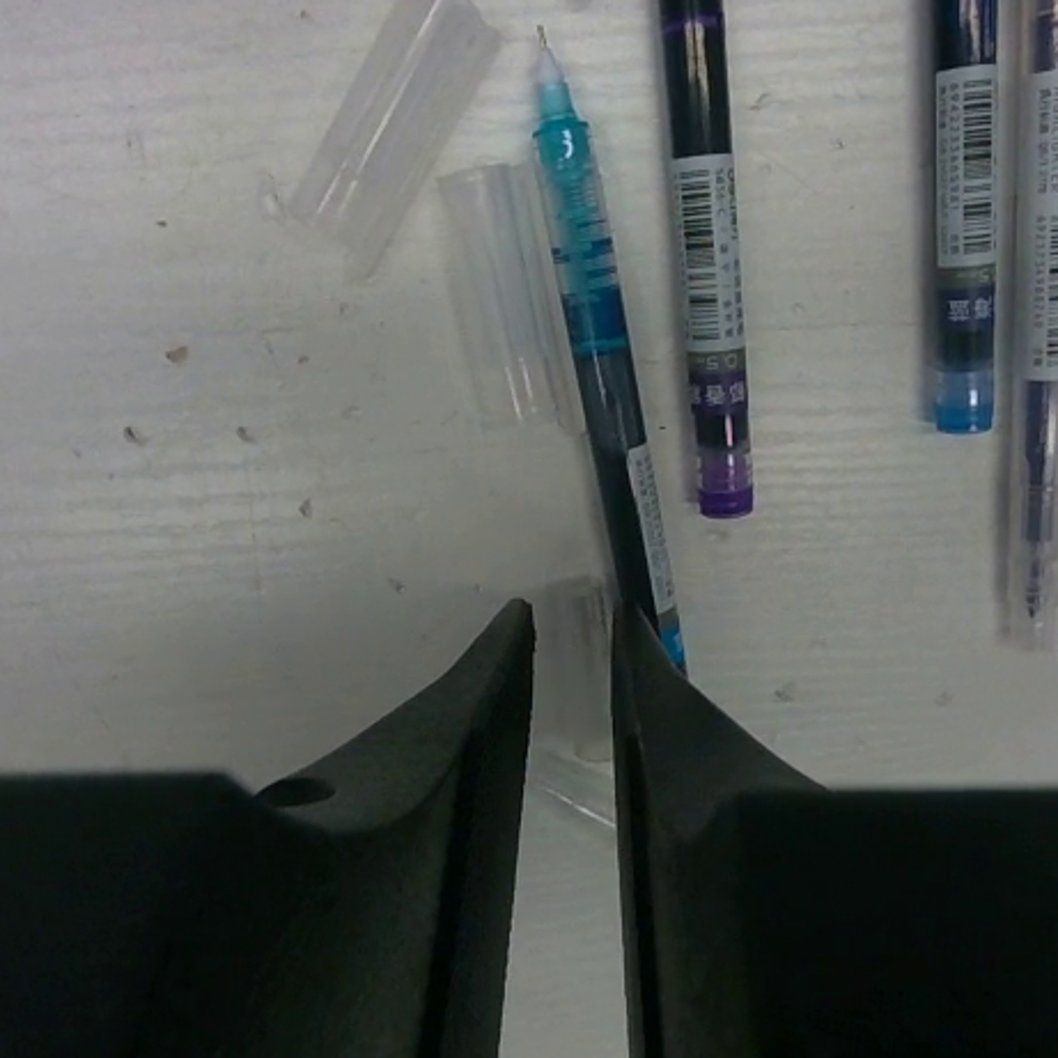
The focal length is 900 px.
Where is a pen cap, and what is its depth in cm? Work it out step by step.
Position in the image: (425, 65)
Endpoints: (344, 101), (440, 150)
Apparent span = √((440 - 344)² + (150 - 101)²) = 108 px
True span ≈ 1.6 cm
Distance = focal length · true span / apparent span = 900 · 1.6 / 108 = 13.3 cm
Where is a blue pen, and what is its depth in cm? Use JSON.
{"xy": [563, 136], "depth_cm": 13.4}
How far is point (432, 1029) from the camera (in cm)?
7.2
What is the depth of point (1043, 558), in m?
0.165
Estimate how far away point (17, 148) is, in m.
0.132
